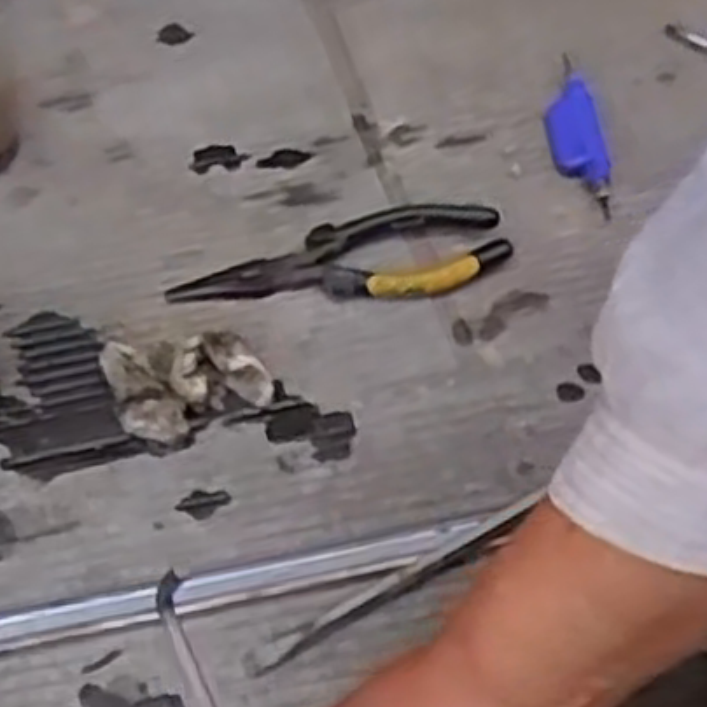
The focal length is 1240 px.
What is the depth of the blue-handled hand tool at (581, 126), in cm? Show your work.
Edges: (563, 54), (608, 219)
Real span across the line of sight ≈ 9.5 cm
Span in pixels = √((608 - 563)² + (219 - 54)²) = 171 px
Depth = focal length × real span / span in pixels = 1240 × 9.5 / 171 = 68.9 cm
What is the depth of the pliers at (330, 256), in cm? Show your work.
Edges: (166, 289), (505, 260)
Real span across the line of sight ≈ 17.6 cm
Span in pixels = √((505 - 166)² + (289 - 260)²) = 340 px
Depth = focal length × real span / span in pixels = 1240 × 17.6 / 340 = 64.2 cm
